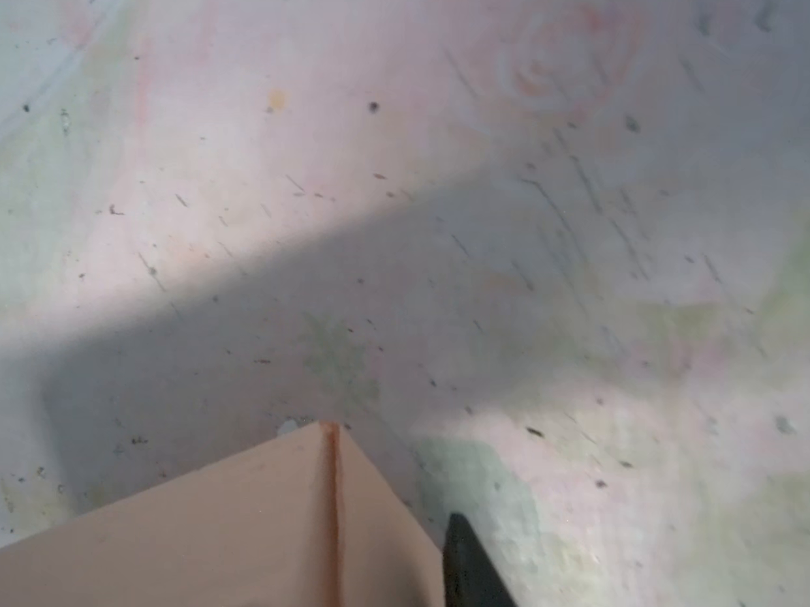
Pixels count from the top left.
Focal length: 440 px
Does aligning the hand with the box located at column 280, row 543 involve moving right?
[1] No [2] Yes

[1]

